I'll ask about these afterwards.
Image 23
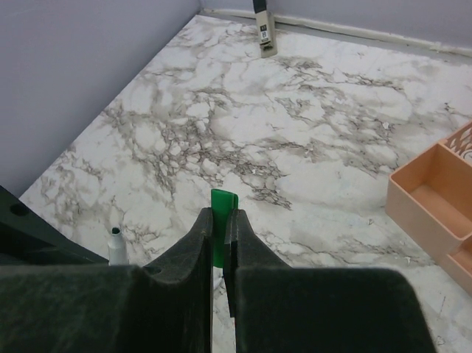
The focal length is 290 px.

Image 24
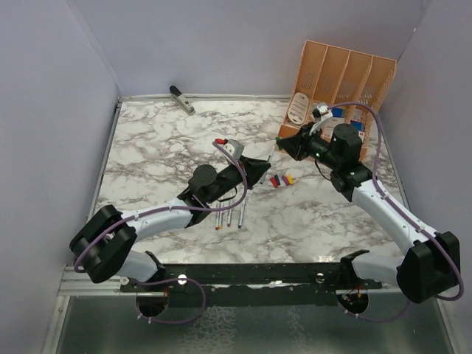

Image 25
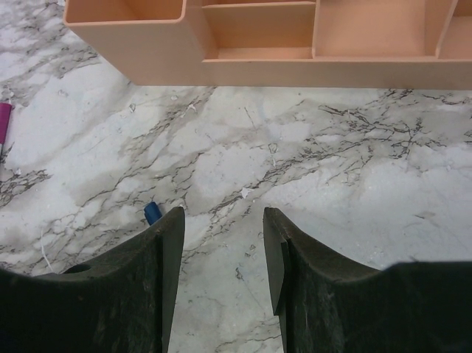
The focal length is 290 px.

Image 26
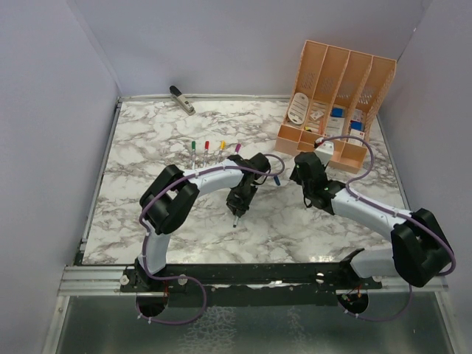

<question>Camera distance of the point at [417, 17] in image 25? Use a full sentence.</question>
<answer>From the lens, the point at [417, 17] in image 25 is about 0.211 metres away.</answer>
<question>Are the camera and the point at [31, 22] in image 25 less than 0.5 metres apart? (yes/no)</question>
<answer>yes</answer>
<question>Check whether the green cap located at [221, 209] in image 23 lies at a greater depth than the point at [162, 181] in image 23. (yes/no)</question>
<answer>no</answer>
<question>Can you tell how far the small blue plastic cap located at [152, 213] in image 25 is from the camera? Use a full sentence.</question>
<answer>The image puts the small blue plastic cap located at [152, 213] in image 25 at a depth of 0.241 metres.</answer>
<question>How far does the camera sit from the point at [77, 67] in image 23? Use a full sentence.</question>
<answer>Seen from the camera, the point at [77, 67] in image 23 lies at a depth of 0.657 metres.</answer>
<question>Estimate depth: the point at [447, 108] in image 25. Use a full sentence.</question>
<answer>The point at [447, 108] in image 25 is at a depth of 0.222 metres.</answer>
